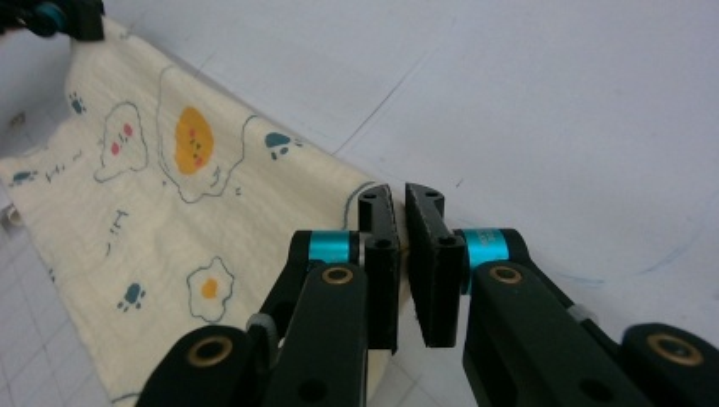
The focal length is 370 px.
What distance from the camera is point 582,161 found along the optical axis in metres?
0.141

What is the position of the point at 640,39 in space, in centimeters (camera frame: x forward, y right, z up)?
(15.6, 12.0, 6.9)

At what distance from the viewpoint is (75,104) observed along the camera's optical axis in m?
0.265

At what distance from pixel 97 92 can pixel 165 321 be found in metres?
0.176

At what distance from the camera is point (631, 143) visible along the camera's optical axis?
0.138 metres

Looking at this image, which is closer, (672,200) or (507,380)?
(507,380)

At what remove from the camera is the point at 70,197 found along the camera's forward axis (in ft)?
0.775

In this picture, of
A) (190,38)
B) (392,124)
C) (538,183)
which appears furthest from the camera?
(190,38)

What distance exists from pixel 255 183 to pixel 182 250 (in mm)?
53

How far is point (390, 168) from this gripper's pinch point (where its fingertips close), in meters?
0.060

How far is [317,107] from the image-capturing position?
0.200 meters

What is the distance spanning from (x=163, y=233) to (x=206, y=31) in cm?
16.5

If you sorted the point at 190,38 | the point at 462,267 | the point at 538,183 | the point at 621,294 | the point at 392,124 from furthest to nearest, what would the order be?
the point at 190,38 → the point at 392,124 → the point at 538,183 → the point at 621,294 → the point at 462,267

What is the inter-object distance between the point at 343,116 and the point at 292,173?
0.047m

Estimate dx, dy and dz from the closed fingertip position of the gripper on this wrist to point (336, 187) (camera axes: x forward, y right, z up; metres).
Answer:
(0.038, -0.018, 0.013)

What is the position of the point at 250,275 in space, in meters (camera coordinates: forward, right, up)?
(0.167, -0.049, -0.033)

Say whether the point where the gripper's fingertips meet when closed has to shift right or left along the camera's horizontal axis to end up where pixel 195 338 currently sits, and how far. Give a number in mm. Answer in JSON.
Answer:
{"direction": "left", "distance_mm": 34}

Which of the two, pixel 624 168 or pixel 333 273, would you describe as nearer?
pixel 333 273

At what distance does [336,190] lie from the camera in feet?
0.493

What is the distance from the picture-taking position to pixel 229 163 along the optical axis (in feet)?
0.619

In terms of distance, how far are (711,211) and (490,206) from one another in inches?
2.69

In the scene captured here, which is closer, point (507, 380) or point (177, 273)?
point (507, 380)

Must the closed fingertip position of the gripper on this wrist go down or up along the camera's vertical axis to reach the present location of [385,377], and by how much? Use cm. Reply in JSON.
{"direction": "down", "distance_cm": 5.6}

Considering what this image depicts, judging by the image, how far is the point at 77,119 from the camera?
0.268 metres

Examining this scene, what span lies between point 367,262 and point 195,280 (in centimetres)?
12.9

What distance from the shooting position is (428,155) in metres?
0.164

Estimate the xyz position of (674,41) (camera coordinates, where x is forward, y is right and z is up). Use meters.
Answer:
(0.150, 0.129, 0.066)
